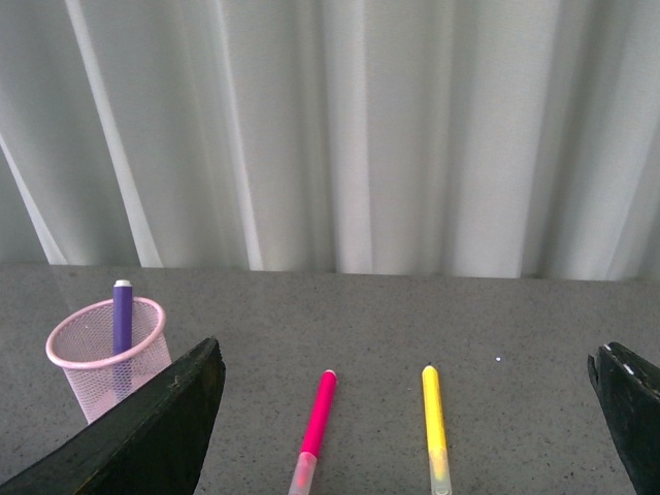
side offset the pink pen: left 5.6 cm
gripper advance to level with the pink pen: 14.6 cm
